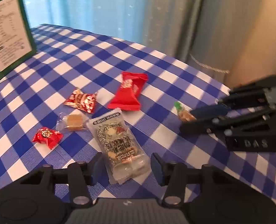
The distance from the camera to the red patterned candy near (81,100) is two hundred thirteen millimetres.
The actual distance between the checked tablecloth near (173,73) and the larger red packet near (128,92) is close to one hundred twenty-one millimetres.
The small red candy near (47,136) appears at a camera distance of one hundred sixty-six millimetres.
Given the larger red packet near (128,92) and the point at (233,125), the farther one from the lens is the larger red packet near (128,92).
From where the picture was taken, the point at (215,177) is about seventy-eight millimetres away.
